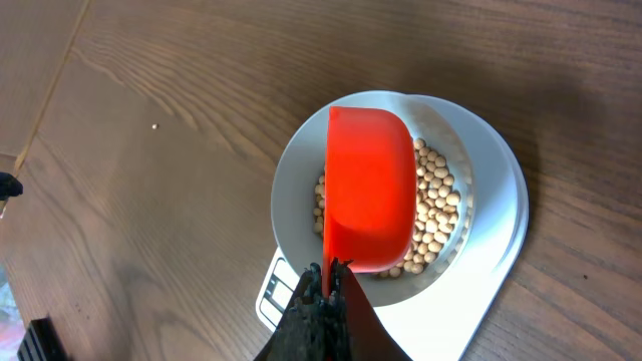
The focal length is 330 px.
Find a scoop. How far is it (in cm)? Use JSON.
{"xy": [371, 178], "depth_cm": 11.4}
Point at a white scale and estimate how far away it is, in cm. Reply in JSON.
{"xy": [433, 334], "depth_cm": 20.2}
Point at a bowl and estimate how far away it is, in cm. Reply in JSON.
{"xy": [299, 169], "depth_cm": 22.0}
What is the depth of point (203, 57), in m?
0.418
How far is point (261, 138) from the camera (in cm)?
33.8
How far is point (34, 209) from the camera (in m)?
0.612
